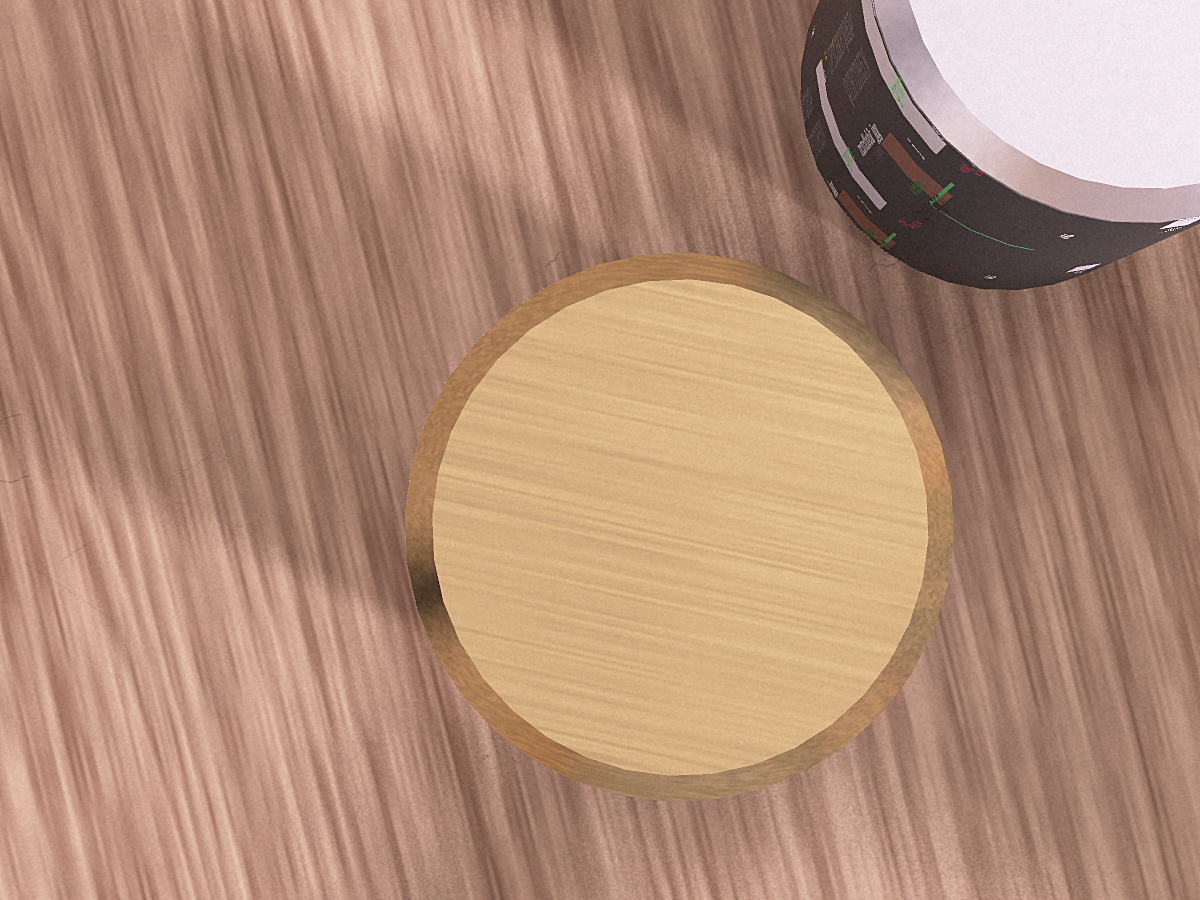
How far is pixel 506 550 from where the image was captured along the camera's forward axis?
29.2 cm

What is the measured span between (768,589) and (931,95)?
0.229 ft

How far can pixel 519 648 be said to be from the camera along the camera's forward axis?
0.957ft

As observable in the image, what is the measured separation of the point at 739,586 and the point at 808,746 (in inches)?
0.92

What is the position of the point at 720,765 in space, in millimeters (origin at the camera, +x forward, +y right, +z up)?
(291, 16, -42)

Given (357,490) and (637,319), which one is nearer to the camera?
(637,319)

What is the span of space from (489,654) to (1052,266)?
12.3 centimetres

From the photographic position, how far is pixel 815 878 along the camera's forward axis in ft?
1.31

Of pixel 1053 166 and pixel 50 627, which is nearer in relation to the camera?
pixel 1053 166

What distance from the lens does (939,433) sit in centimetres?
40.2

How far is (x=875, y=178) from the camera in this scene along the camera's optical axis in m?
0.35

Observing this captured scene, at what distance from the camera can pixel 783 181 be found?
1.323 ft

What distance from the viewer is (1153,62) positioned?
0.961 ft

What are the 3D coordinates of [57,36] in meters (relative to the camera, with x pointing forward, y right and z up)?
(0.404, -0.100, 0.076)

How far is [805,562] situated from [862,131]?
0.08 meters

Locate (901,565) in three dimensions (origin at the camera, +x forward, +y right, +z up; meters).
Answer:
(0.292, 0.040, -0.015)

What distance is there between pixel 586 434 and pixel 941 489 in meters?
0.05

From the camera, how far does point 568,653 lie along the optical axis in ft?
0.96

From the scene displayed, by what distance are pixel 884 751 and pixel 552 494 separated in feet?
0.44

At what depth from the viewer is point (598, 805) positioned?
1.316 feet
